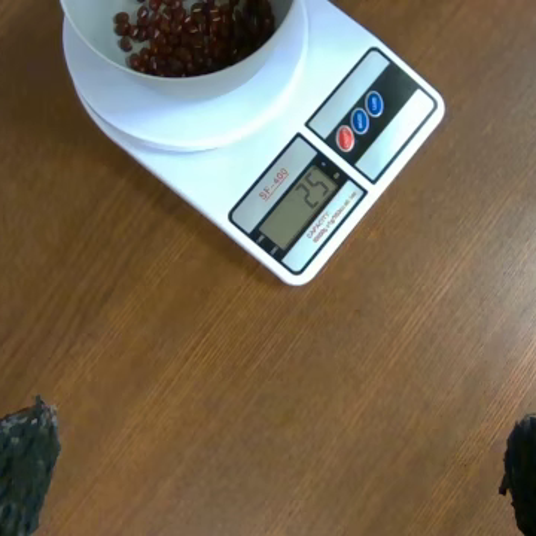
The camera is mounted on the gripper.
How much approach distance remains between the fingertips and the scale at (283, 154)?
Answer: roughly 220 millimetres
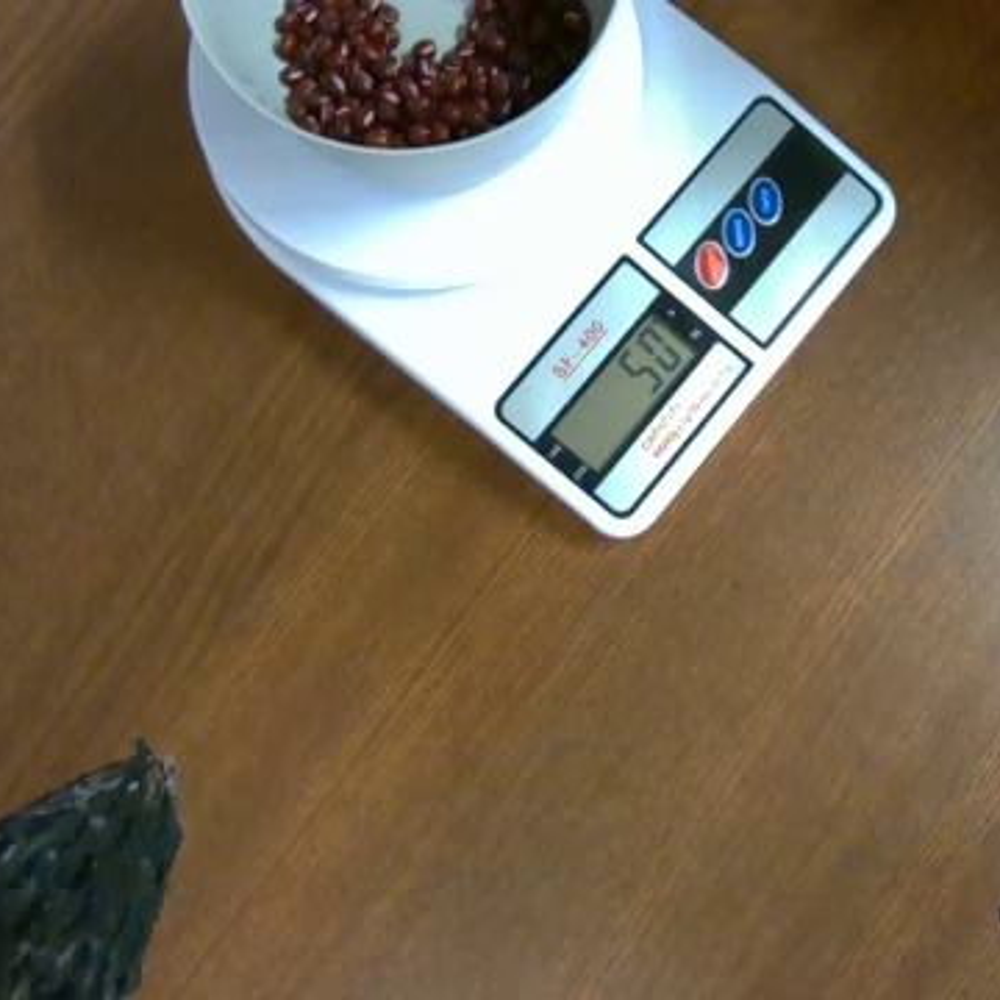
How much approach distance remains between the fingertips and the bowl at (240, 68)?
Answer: roughly 204 millimetres
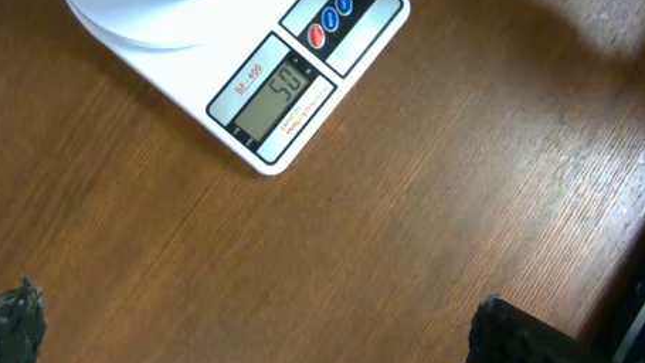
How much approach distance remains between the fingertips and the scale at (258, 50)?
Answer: roughly 221 millimetres
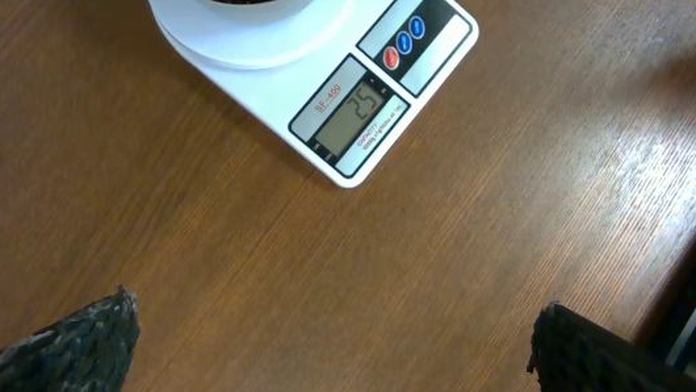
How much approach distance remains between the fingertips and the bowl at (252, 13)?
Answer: roughly 187 millimetres
